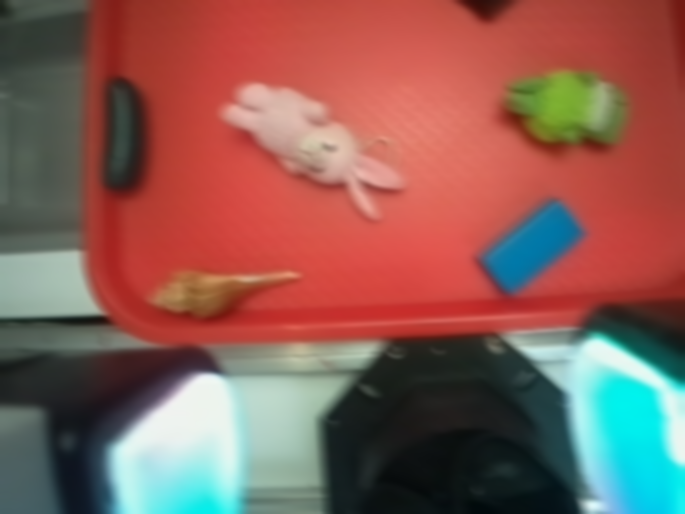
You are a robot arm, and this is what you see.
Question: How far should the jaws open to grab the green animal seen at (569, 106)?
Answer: 44 mm.

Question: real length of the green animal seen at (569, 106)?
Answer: 71 mm.

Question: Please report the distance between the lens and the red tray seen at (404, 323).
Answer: 283 mm.

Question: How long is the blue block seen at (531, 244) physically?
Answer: 63 mm.

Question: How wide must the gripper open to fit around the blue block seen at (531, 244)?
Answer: 31 mm.

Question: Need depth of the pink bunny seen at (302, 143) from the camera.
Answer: 265 mm.

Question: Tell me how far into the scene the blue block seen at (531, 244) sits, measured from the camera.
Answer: 284 mm.

